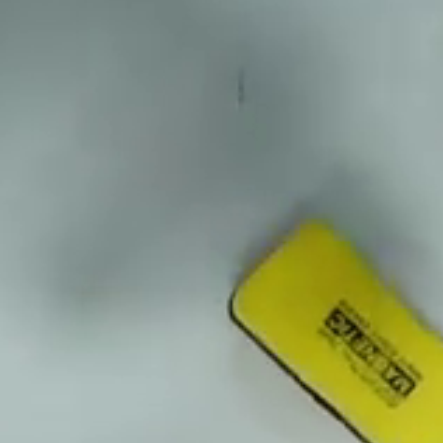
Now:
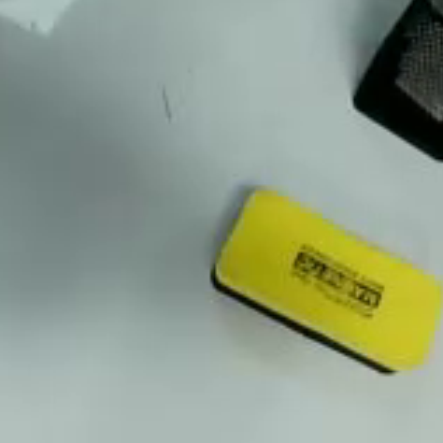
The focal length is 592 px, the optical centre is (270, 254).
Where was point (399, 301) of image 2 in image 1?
[433, 396]
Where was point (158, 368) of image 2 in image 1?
[145, 386]
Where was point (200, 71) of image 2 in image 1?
[294, 65]
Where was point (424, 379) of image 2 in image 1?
out of view
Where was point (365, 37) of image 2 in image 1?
out of view
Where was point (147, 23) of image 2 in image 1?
out of view
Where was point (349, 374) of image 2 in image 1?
out of view
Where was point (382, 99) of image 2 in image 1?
out of view
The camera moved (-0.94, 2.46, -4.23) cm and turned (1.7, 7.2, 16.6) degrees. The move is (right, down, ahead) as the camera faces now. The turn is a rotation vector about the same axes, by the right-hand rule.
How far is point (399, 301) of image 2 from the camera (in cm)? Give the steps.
Match in image 1: (433, 396)
Lens distortion: too large to triangulate
Depth ≈ 28.1 cm
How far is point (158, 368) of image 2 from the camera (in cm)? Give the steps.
Match in image 1: (145, 386)
Lens distortion: small
With the camera's turn undone = (145, 386) rotated by (-1.7, -7.2, -16.6) degrees = (112, 451)
Disparity in y = 451 - 368 = 83 px
Pixels from centre = 451 - 254 = 197 px
Depth = (focal length * move down - pixels from centre * move ahead) / disparity = (592 * 2.46 - 197 * (-4.23)) / 83 = (1456.32 - (-833.31)) / 83 = 2289.63 / 83 = 27.6 cm
